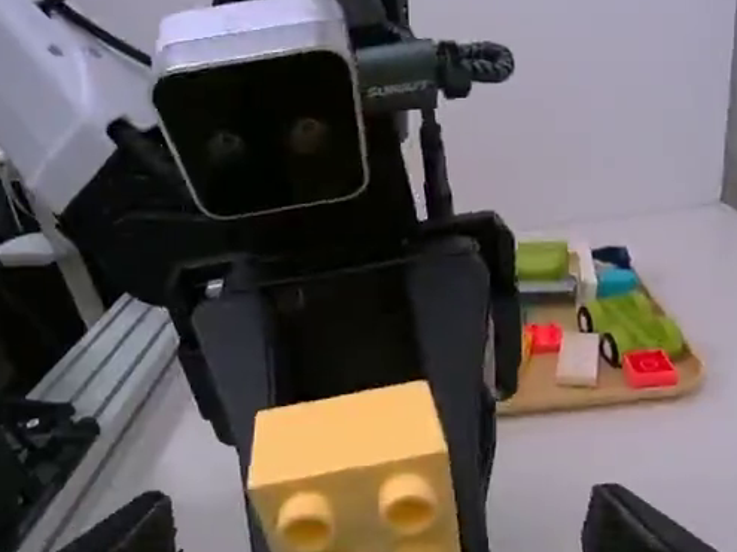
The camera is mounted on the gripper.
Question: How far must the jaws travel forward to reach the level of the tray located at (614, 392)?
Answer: Along where the gripper points, the separation between its tips and the tray located at (614, 392) is 316 millimetres.

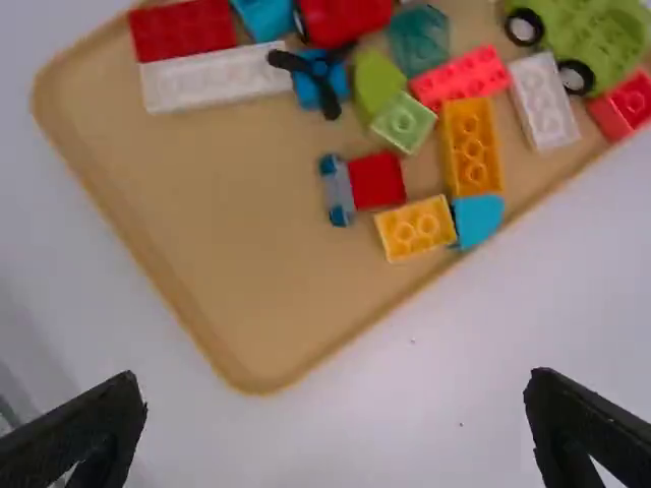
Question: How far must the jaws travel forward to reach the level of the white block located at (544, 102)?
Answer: Along where the gripper points, the separation between its tips and the white block located at (544, 102) is 222 millimetres.

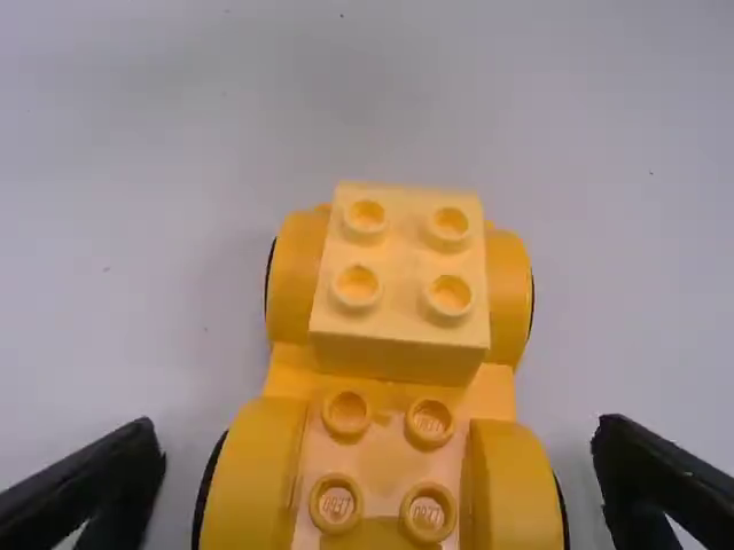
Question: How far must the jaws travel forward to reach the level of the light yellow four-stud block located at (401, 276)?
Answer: Along where the gripper points, the separation between its tips and the light yellow four-stud block located at (401, 276) is 9 millimetres.

